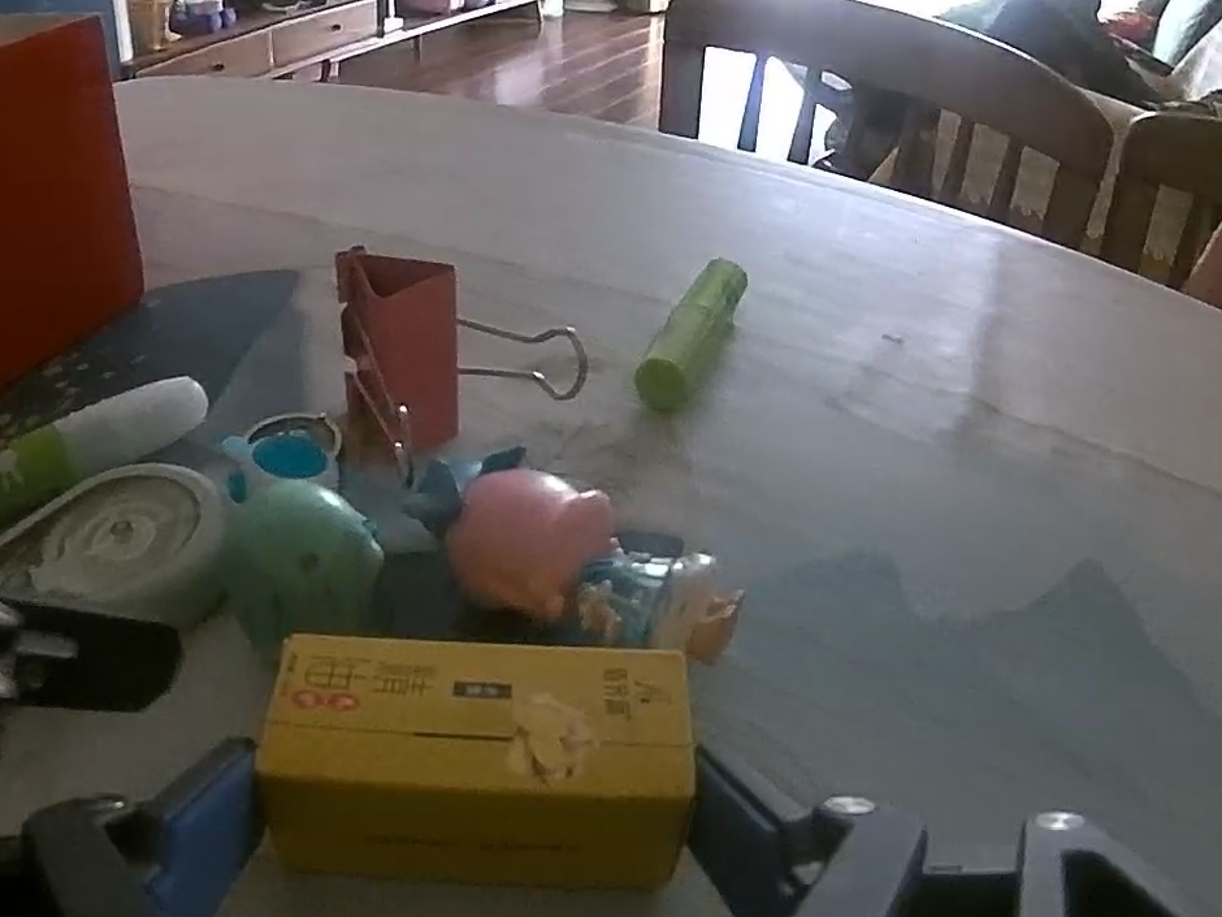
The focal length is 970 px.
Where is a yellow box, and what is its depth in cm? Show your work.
Location: (476, 753)
Edge pixels: (258, 754), (695, 772)
Span in the image = √((695 − 258)² + (772 − 754)²) = 437 px
Actual span ≈ 6.1 cm
Distance = focal length × actual span / span in the image = 970 × 6.1 / 437 = 13.5 cm
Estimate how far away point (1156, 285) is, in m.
0.373
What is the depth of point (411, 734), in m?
0.135
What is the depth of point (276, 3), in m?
2.801
